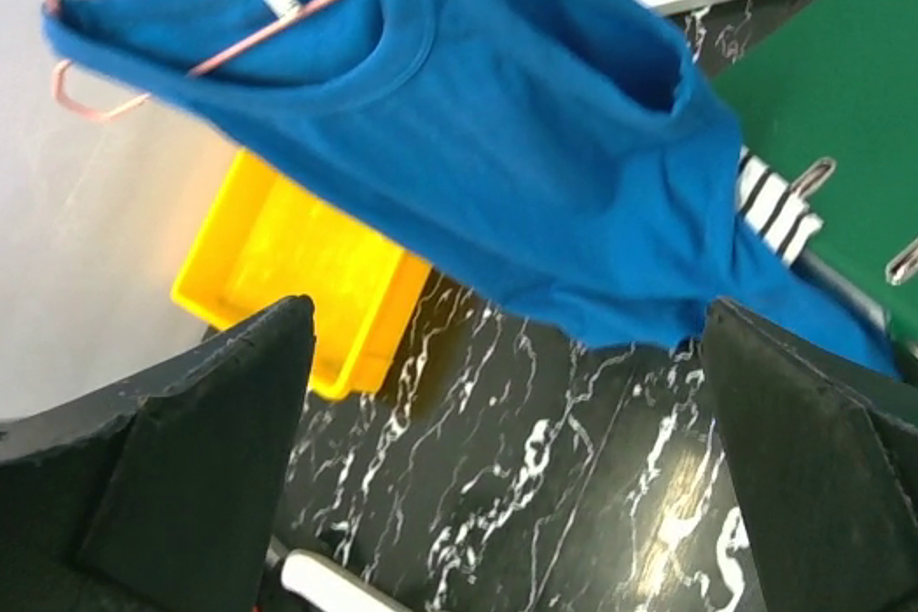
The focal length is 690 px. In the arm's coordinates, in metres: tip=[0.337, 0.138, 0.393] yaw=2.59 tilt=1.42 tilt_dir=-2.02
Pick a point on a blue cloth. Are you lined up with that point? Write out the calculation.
Blue cloth: at (488, 102)
Going straight down, the gripper lands at: (841, 501)
Gap right in the picture ~ -0.086 m
Gap up in the picture ~ 0.177 m
Picture right, in the arm's axes = (cos(yaw), sin(yaw)) = (cos(2.59), sin(2.59)) = (-0.852, 0.524)
Picture up, in the arm's axes = (-sin(yaw), cos(yaw)) = (-0.524, -0.852)
Move = gap right * picture right + gap up * picture up = -0.086 * (-0.852, 0.524) + 0.177 * (-0.524, -0.852) = (-0.019, -0.196) m
Target = tip + move = (0.337, 0.138) + (-0.019, -0.196) = (0.318, -0.058) m
Distance to move = sqrt((-0.019)**2 + (-0.196)**2) = 0.197 m
Lined up (within 0.02 m)? 0.197 >= 0.02, so no
